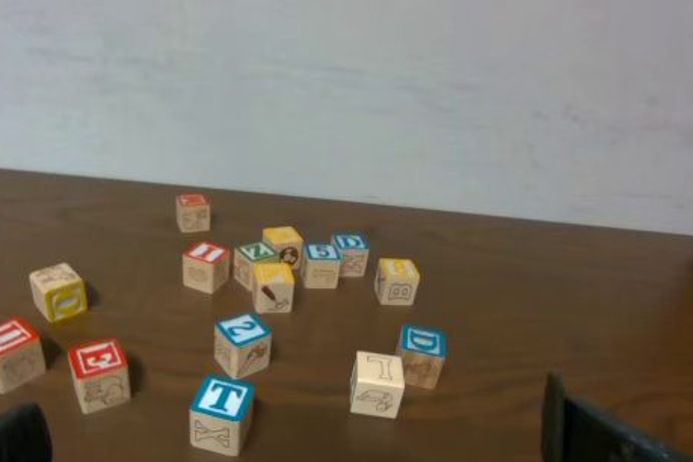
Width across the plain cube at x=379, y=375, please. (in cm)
Best guess: 3.3 centimetres.
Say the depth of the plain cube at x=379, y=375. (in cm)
It's 31.3 centimetres away.
